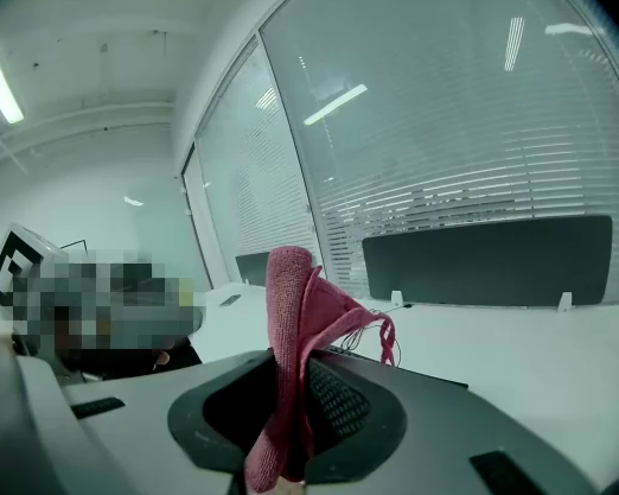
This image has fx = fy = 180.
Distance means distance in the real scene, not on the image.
| pixel (311, 134) to pixel (363, 249) straight line | 53.8 cm |
| camera range to pixel (363, 249) | 64.7 cm |
| farthest of pixel (288, 272) and pixel (311, 134) | pixel (311, 134) |
| less depth (pixel (240, 241) vs pixel (208, 259)) | pixel (240, 241) |
| range to pixel (195, 321) | 13.5 cm |
| pixel (150, 200) depth value | 186.9 cm |
| Euclidean pixel (150, 200)–pixel (195, 321) | 277.8 cm |
